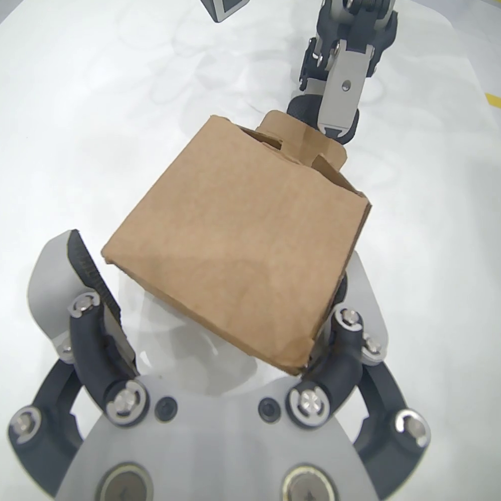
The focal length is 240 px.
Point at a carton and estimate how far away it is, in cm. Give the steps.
Location: (238, 253)
Edges: (166, 169), (341, 279)
Apparent size = √((341 − 166)² + (279 − 169)²) = 207 px
Physical size ≈ 8.2 cm
Distance from the camera = focal length × physical size ÷ apparent size = 240 × 8.2 ÷ 207 = 9.5 cm
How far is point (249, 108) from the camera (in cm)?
22.1
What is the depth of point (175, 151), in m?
0.20
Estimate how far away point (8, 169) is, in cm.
17.7
